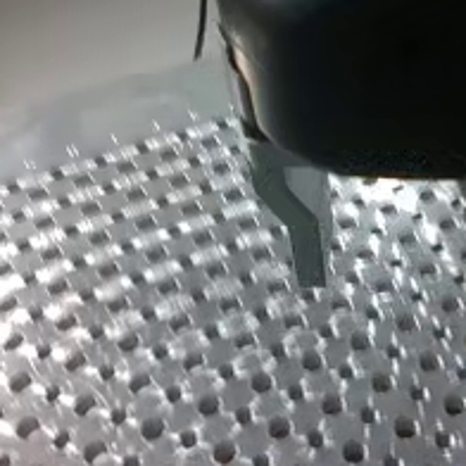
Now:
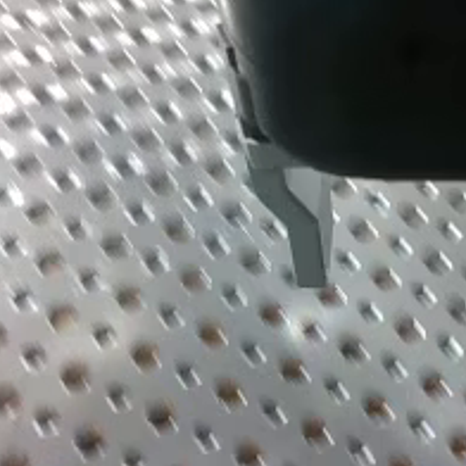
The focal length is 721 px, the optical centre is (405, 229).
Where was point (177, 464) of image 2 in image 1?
out of view
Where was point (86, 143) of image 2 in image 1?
out of view
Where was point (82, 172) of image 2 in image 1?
out of view
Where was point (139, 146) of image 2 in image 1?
out of view
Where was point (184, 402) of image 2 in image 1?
out of view
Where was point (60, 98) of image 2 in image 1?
out of view
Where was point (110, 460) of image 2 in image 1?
out of view
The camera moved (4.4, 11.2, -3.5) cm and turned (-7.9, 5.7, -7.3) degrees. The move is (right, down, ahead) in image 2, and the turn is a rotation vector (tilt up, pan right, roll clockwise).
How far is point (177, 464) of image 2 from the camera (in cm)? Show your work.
Match in image 1: out of view, so can't triangulate
Depth ≈ 20.9 cm
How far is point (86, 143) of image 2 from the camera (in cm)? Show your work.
Match in image 1: out of view, so can't triangulate
Depth ≈ 26.4 cm
